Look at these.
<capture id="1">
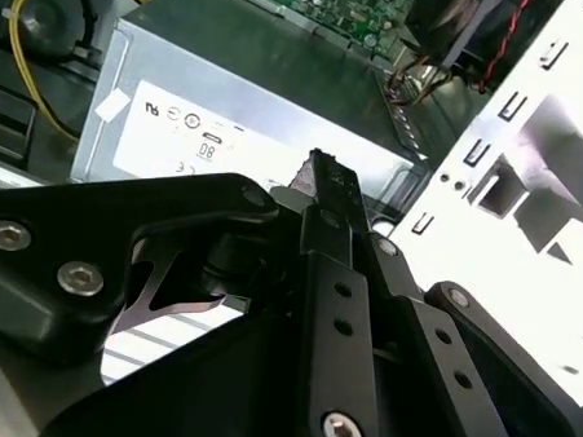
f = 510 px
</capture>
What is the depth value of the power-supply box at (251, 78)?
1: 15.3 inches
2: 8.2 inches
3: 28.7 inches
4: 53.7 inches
2: 8.2 inches
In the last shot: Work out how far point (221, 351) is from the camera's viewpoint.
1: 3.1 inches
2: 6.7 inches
1: 3.1 inches
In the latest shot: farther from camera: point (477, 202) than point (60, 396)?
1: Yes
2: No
1: Yes
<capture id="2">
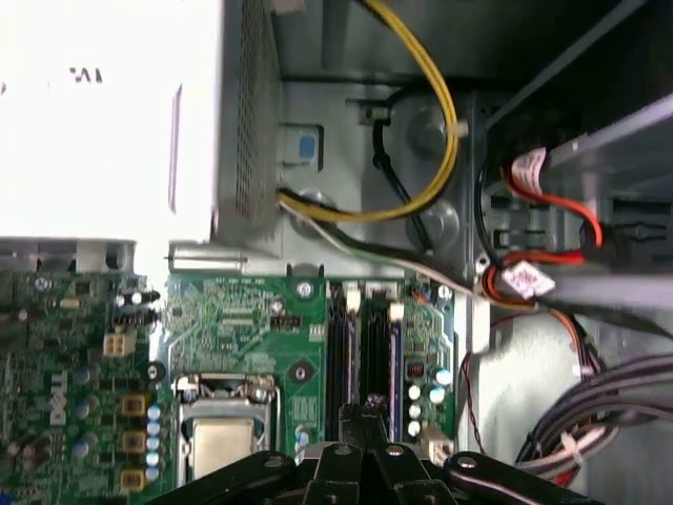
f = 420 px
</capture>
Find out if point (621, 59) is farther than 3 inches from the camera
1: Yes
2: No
1: Yes
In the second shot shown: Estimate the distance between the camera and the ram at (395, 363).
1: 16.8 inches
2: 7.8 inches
2: 7.8 inches
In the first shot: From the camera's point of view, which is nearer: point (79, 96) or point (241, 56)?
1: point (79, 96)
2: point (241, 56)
2: point (241, 56)
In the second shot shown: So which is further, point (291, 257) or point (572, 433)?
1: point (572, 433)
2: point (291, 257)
2: point (291, 257)
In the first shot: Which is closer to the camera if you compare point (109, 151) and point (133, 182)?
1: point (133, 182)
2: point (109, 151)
1: point (133, 182)
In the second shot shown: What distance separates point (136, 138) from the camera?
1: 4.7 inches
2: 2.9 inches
2: 2.9 inches
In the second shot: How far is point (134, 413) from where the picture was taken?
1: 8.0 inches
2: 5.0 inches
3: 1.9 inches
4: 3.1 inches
1: 8.0 inches
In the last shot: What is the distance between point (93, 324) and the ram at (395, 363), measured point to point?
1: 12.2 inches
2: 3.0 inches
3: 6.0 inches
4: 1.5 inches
3: 6.0 inches
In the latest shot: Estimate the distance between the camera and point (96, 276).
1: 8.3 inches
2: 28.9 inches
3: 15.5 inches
1: 8.3 inches
